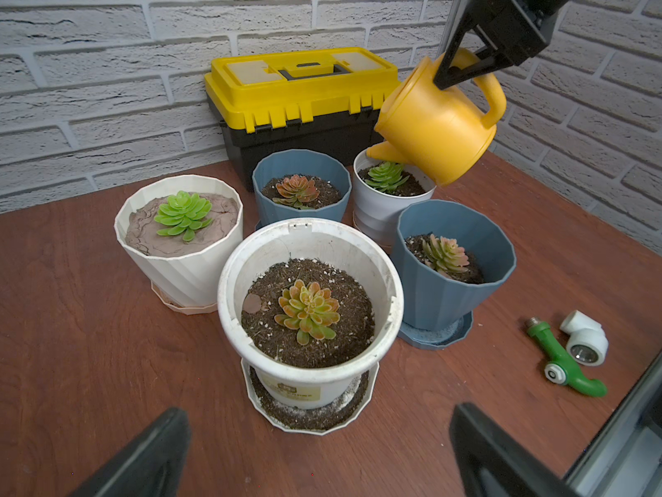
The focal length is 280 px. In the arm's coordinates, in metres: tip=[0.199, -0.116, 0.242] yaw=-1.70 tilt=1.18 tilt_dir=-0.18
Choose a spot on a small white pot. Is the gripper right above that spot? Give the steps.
Small white pot: pixel (381, 214)
Where the gripper would land: (297, 480)
Error right in the image ≈ 0.109 m
Error up in the image ≈ 0.296 m
Image right, in the arm's axes = (cos(yaw), sin(yaw)) = (cos(-1.70), sin(-1.70)) = (-0.129, -0.992)
Image up, in the arm's axes = (-sin(yaw), cos(yaw)) = (0.992, -0.129)
Move = error right × image right + error up × image up = 0.109 × (-0.129, -0.992) + 0.296 × (0.992, -0.129) = (0.280, -0.146) m
New position = tip + move = (0.199, -0.116) + (0.280, -0.146) = (0.479, -0.262) m
Length of the move = √(0.280² + (-0.146)²) = 0.316 m
Lined up (within 0.02 m)? 0.316 ≥ 0.02, so no
